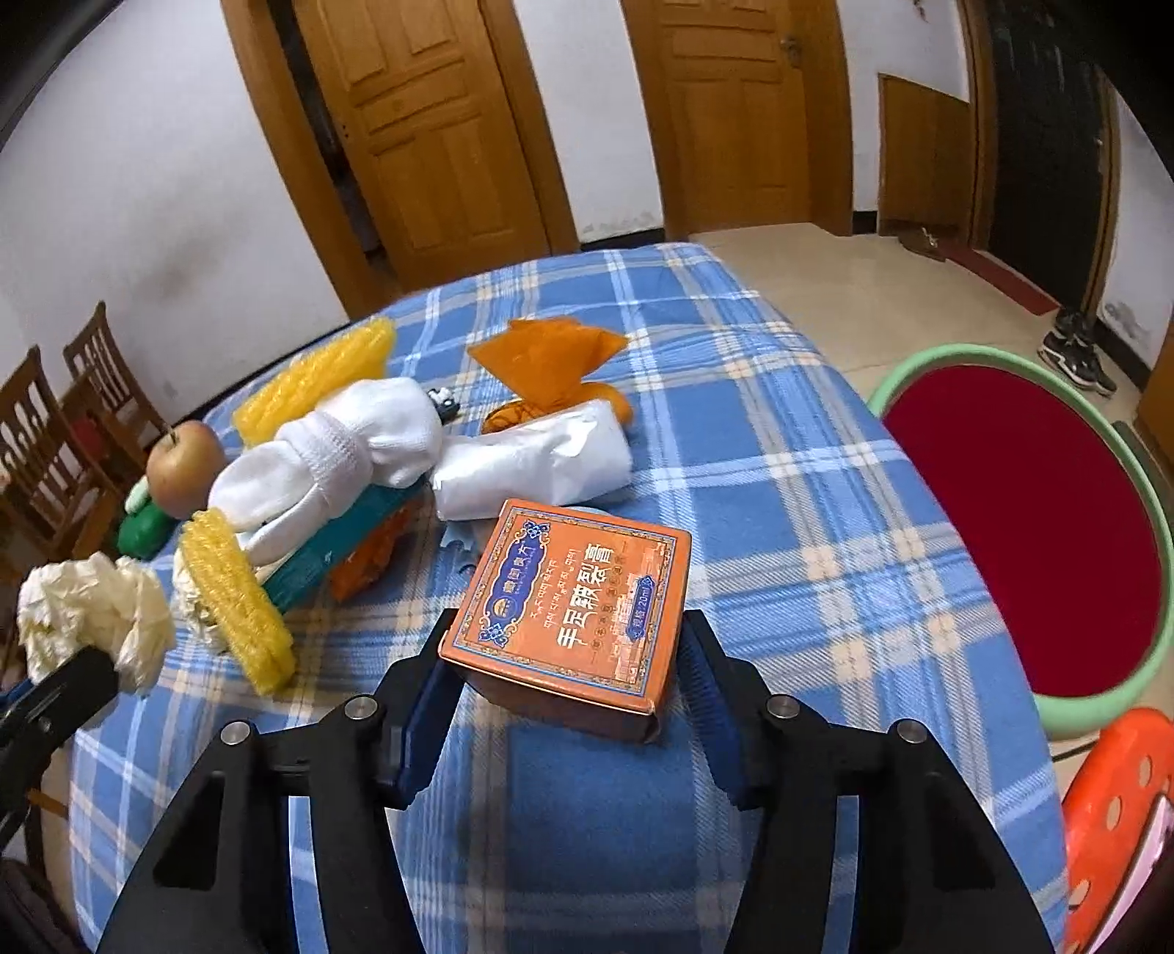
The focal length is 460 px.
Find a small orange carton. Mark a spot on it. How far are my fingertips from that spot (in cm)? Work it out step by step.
Where the fingertips would meet: at (580, 627), depth ≈ 12.9 cm
Small orange carton: at (569, 621), depth ≈ 9.3 cm
Forward = object depth - fingertip depth = 9.3 - 12.9 = -3.6 cm
Right of the fingertips ≈ -0.3 cm
Down from the fingertips ≈ -1.1 cm
Distance = sqrt(forward^2 + right^2 + down^2) = sqrt((-3.6)^2 + (-0.3)^2 + (-1.1)^2) = 3.8 cm
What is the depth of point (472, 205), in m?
1.611
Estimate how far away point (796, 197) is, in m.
1.653
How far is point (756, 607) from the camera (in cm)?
13.6
